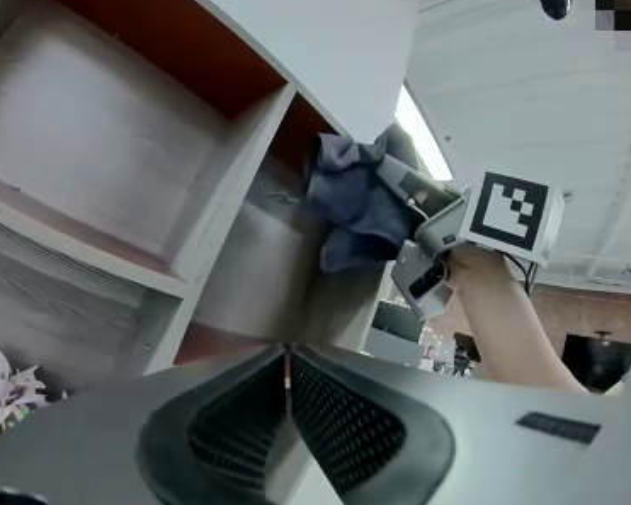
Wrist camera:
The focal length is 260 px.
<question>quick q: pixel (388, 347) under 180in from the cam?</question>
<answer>Yep</answer>
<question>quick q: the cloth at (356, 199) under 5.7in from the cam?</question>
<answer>Nope</answer>
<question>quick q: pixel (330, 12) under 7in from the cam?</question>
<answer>Nope</answer>
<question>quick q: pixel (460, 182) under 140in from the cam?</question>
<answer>Yep</answer>
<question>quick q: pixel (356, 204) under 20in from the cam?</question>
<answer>Yep</answer>
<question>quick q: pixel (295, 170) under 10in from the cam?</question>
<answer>Nope</answer>
